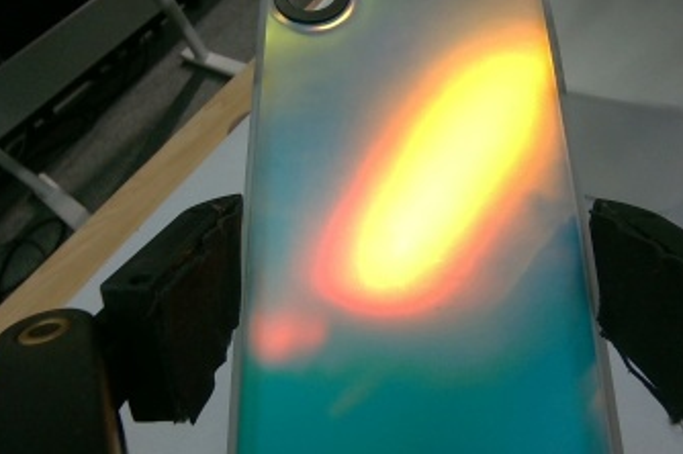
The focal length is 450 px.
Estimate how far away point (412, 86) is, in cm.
9.1
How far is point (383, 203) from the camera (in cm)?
8.5
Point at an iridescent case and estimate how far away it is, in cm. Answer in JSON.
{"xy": [418, 344], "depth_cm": 8.0}
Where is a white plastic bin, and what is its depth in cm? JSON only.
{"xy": [661, 43], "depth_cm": 27.4}
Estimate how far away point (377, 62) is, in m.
0.093
